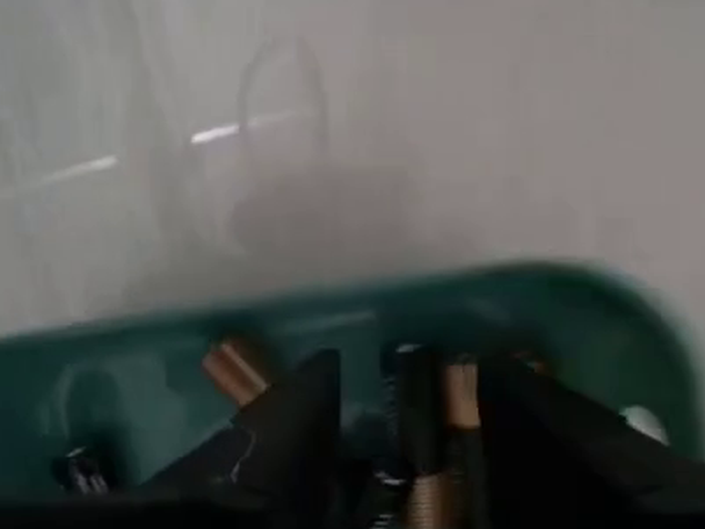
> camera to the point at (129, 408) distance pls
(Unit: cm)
15.1cm.
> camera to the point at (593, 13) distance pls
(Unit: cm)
14.2cm.
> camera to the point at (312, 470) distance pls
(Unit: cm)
7.3cm.
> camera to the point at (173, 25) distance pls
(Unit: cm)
14.4cm.
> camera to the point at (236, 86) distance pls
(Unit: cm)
14.5cm.
